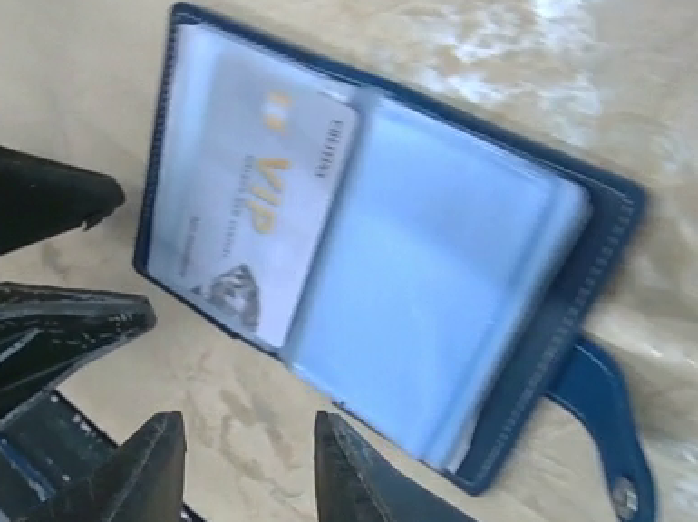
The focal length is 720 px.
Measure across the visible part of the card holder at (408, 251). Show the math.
Actual size ≈ 9.7 cm
Edges: (316, 386), (434, 102)
Size in the image = sqrt((434 - 316)^2 + (386 - 102)^2) = 308 px
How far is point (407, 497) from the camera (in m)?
0.096
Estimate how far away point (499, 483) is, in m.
0.220
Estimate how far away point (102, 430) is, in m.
0.351
